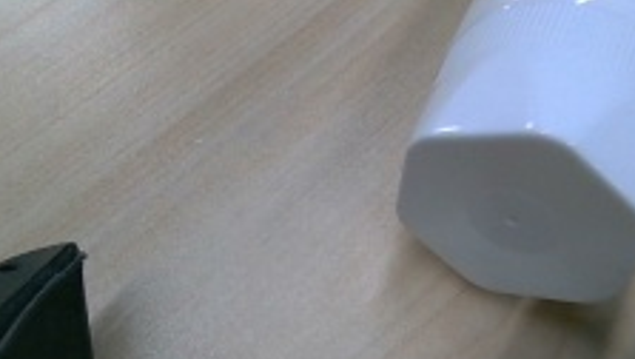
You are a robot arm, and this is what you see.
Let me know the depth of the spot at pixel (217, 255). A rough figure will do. about 11cm
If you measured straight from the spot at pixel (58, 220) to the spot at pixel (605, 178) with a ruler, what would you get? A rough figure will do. about 9cm
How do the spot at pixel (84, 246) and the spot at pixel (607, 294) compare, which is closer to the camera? the spot at pixel (607, 294)
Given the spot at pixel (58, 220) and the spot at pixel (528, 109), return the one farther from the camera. the spot at pixel (58, 220)
